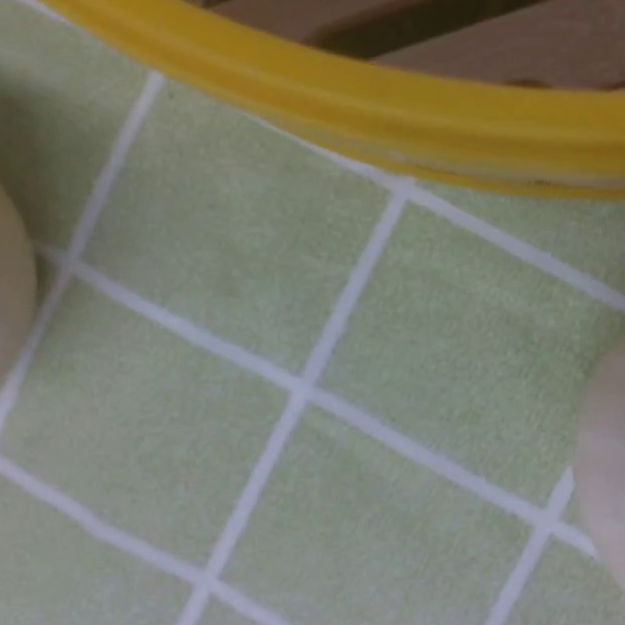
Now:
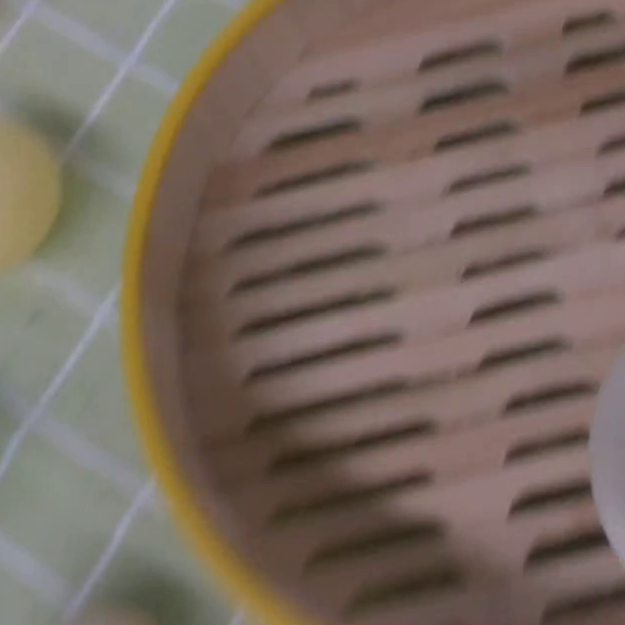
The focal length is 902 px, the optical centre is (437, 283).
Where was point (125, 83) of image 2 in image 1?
out of view
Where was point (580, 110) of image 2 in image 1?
out of view
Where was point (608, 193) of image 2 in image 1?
out of view
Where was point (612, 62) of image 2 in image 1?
out of view
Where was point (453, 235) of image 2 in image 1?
out of view
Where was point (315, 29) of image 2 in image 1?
out of view
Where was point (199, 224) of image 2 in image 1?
out of view
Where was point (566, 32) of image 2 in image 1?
out of view
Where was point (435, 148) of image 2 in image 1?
out of view
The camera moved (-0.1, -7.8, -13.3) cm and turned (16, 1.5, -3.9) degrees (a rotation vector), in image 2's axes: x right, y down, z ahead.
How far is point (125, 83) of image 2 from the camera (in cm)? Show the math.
Same point in image 1: out of view, so can't triangulate
Depth by eye ≈ 33.7 cm
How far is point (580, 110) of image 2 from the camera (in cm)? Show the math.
Same point in image 1: out of view, so can't triangulate
Depth by eye ≈ 29.2 cm
